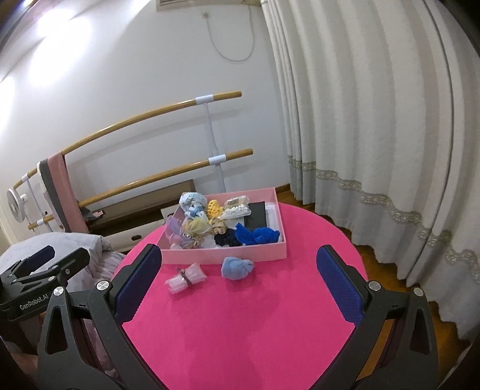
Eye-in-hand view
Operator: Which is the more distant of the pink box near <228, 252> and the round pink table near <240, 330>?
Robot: The pink box
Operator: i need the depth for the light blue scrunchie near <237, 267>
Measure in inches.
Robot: 12.0 in
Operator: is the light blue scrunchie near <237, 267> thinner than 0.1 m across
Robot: Yes
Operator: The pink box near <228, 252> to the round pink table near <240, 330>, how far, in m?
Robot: 0.152 m
